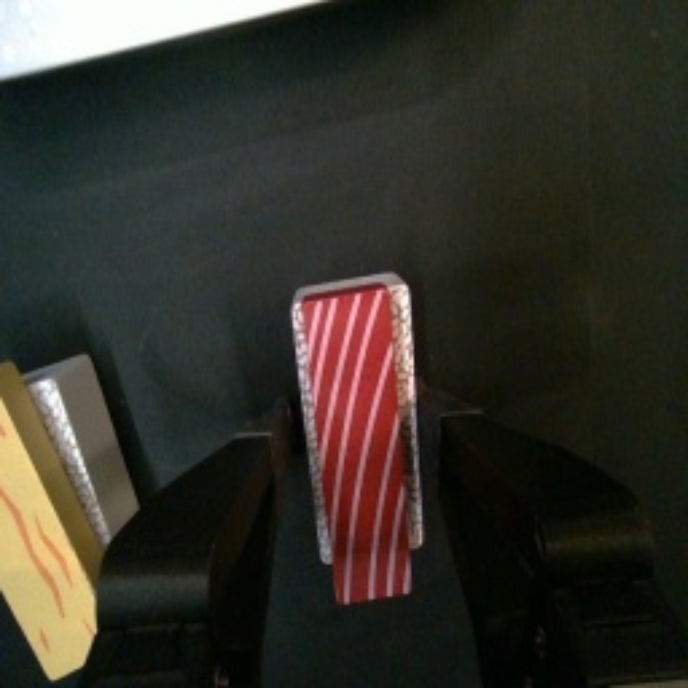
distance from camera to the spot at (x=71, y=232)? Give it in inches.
5.4 inches.
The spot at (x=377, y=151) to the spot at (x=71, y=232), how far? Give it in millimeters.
I'd say 102 millimeters.
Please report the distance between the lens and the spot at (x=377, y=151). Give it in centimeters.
It's 13.3 centimeters away.
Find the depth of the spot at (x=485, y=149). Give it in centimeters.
Around 13.3 centimeters.
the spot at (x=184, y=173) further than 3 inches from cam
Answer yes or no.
Yes
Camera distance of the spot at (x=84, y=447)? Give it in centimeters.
About 13.6 centimeters from the camera.
